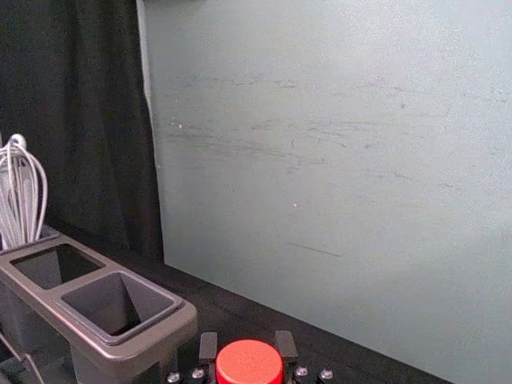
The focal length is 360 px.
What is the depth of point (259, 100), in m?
0.733
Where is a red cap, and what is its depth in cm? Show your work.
Position in the image: (249, 370)
Endpoints: (215, 379), (283, 379)
Size in pixels = 283 - 215 = 68 px
Actual size: about 2.4 cm
Depth = focal length * actual size / size in pixels = 360 * 2.4 / 68 = 12.7 cm
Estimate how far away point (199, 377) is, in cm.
12.9
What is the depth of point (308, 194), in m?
0.728
